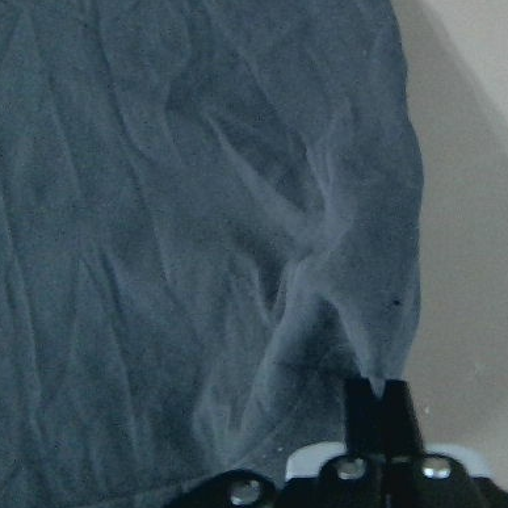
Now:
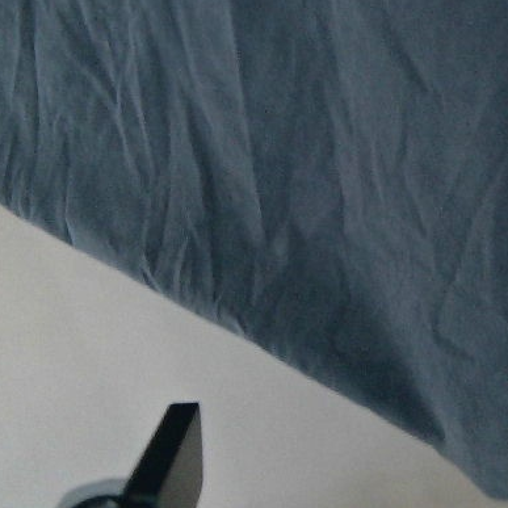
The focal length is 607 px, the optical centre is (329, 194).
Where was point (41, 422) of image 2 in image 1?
out of view
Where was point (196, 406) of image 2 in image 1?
on the gripper
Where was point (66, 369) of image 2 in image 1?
out of view
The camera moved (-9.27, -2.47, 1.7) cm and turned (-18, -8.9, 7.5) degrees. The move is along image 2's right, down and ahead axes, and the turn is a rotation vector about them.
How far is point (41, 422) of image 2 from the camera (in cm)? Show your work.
Same point in image 1: out of view, so can't triangulate
Depth by eye: about 37.9 cm
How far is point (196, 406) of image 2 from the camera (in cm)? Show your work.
Same point in image 1: it moves with the camera, so can't triangulate
Depth by eye: about 13.7 cm
